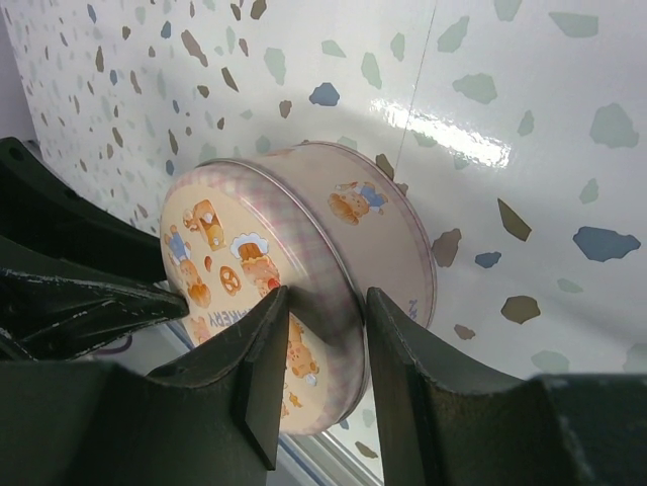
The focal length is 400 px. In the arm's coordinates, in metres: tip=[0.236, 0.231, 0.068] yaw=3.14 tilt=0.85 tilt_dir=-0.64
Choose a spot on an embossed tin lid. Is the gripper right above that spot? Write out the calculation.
Embossed tin lid: at (239, 240)
Where the gripper would land: (327, 297)
Offset right in the picture: about -0.036 m
Offset up in the picture: about 0.017 m
Picture right, in the arm's axes = (cos(yaw), sin(yaw)) = (cos(3.14), sin(3.14)) = (-1.000, 0.002)
Picture up, in the arm's axes = (-sin(yaw), cos(yaw)) = (-0.002, -1.000)
Move = offset right * picture right + offset up * picture up = -0.036 * (-1.000, 0.002) + 0.017 * (-0.002, -1.000) = (0.036, -0.017) m
New position = tip + move = (0.236, 0.231) + (0.036, -0.017) = (0.272, 0.214) m
Length of the move = sqrt(0.036^2 + (-0.017)^2) = 0.040 m
Lined up (within 0.02 m)? 0.040 >= 0.02, so no
